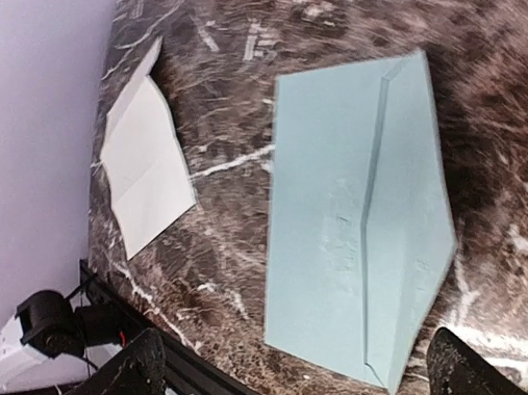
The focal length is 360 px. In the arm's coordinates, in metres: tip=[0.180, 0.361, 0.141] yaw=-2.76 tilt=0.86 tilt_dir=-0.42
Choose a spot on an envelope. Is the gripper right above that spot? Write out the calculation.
Envelope: at (360, 253)
Where the gripper would land: (427, 284)
Gap right in the image ≈ -0.049 m
Gap up in the image ≈ 0.015 m
Image right, in the arm's axes = (cos(yaw), sin(yaw)) = (cos(-2.76), sin(-2.76)) = (-0.928, -0.372)
Image up, in the arm's axes = (-sin(yaw), cos(yaw)) = (0.372, -0.928)
Move = gap right × image right + gap up × image up = -0.049 × (-0.928, -0.372) + 0.015 × (0.372, -0.928) = (0.051, 0.004) m
Target = tip + move = (0.180, 0.361) + (0.051, 0.004) = (0.231, 0.365) m
Length of the move = √(0.051² + 0.004²) = 0.051 m
Lined up (within 0.02 m)? 0.051 ≥ 0.02, so no
